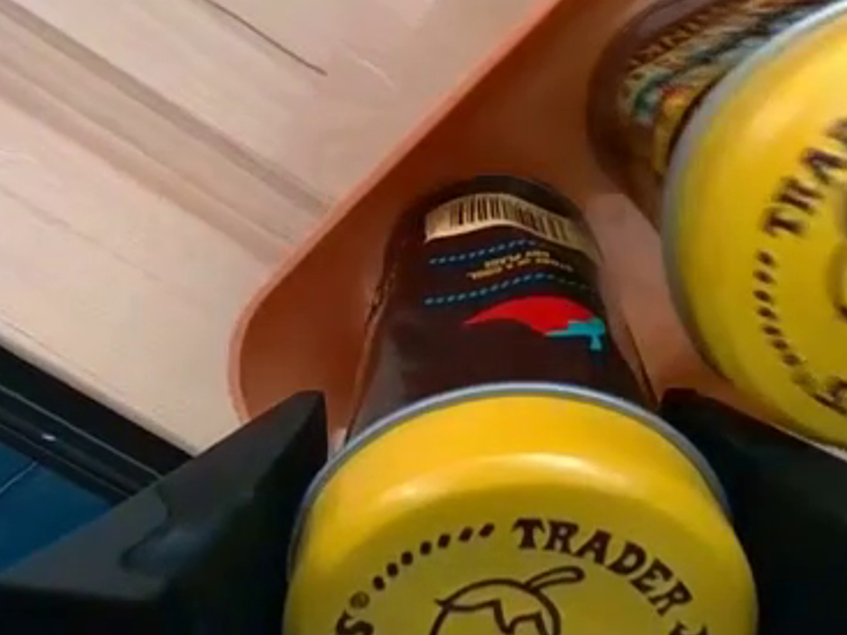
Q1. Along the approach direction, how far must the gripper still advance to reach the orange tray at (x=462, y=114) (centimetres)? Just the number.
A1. 8

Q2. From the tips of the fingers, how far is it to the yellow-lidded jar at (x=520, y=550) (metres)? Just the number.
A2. 0.04

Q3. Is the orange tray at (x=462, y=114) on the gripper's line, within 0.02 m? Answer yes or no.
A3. No.

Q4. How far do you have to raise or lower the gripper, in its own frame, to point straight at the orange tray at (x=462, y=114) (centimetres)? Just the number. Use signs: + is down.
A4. -3

